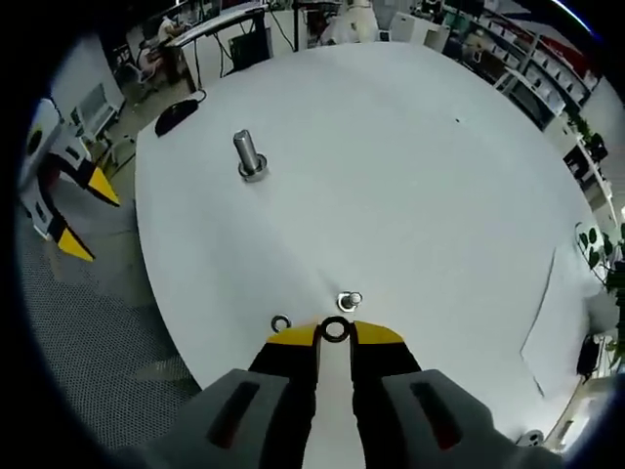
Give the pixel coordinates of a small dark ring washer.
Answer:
(335,330)

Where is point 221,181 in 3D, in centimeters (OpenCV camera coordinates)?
(-14.1, -6.9, 24.3)

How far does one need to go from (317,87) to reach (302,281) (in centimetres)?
36.3

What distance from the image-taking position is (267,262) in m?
0.204

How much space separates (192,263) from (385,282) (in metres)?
0.214

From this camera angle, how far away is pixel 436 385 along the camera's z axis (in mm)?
45

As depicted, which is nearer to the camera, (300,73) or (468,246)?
(468,246)

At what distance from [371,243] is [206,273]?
0.184 metres

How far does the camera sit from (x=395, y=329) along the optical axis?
18.1 centimetres

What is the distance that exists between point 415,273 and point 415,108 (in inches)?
12.36

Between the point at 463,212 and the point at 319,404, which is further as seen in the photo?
the point at 463,212

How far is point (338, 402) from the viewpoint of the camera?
152 millimetres

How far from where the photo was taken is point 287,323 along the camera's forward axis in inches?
7.15

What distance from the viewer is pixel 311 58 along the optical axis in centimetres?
41.1

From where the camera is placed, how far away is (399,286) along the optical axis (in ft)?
0.648

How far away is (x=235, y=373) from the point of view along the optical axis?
55 mm

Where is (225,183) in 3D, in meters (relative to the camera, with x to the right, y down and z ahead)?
(-0.134, -0.066, 0.241)

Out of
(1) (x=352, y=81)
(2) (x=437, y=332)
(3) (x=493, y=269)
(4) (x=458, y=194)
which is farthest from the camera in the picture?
(1) (x=352, y=81)
